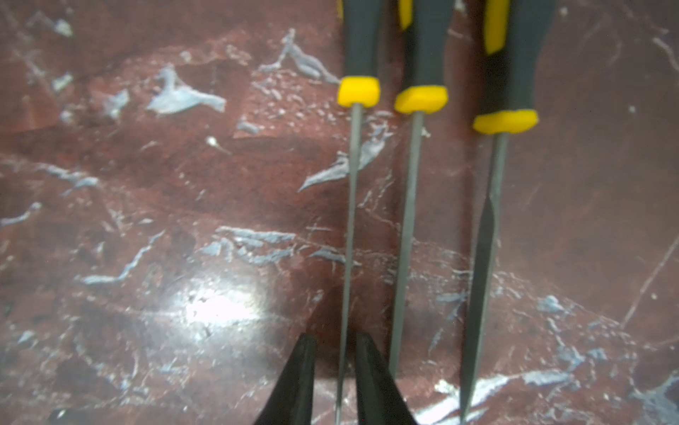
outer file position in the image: x=352, y=205
